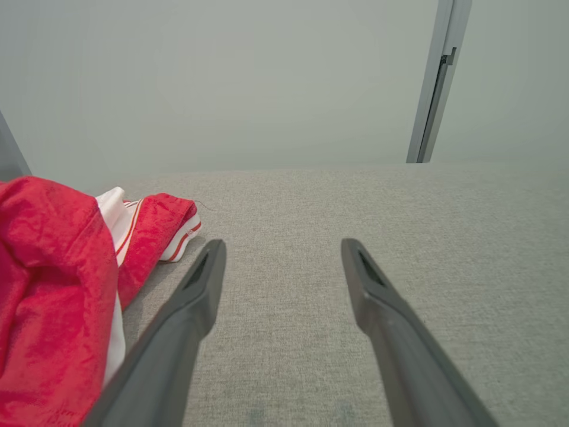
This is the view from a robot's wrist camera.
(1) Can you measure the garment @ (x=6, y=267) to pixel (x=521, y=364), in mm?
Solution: The garment @ (x=6, y=267) and pixel (x=521, y=364) sit about 310 millimetres from each other.
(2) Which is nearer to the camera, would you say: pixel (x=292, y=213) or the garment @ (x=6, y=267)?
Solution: Of pixel (x=292, y=213) and the garment @ (x=6, y=267), the one in front from the camera's view is the garment @ (x=6, y=267).
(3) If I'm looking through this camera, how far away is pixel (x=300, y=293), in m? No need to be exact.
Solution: The z-distance from the camera to pixel (x=300, y=293) is 0.22 metres.
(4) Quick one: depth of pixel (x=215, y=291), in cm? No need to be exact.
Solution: Relative to the camera, pixel (x=215, y=291) sits at a depth of 9 centimetres.
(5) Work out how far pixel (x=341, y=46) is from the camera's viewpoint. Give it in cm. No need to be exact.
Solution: Pixel (x=341, y=46) sits 61 centimetres from the camera.
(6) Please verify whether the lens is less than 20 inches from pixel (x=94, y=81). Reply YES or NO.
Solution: NO
